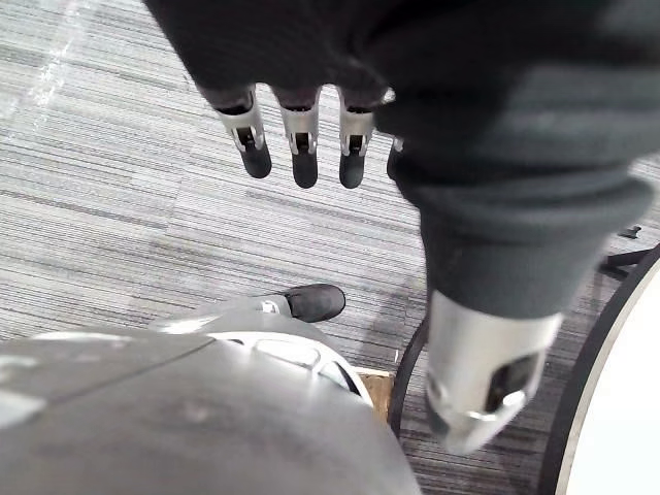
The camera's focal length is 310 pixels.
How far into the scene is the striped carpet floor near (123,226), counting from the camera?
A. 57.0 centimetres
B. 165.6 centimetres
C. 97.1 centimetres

A. 57.0 centimetres

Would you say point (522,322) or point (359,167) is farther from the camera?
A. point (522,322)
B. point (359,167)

B. point (359,167)

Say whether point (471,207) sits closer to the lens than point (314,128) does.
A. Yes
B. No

A. Yes

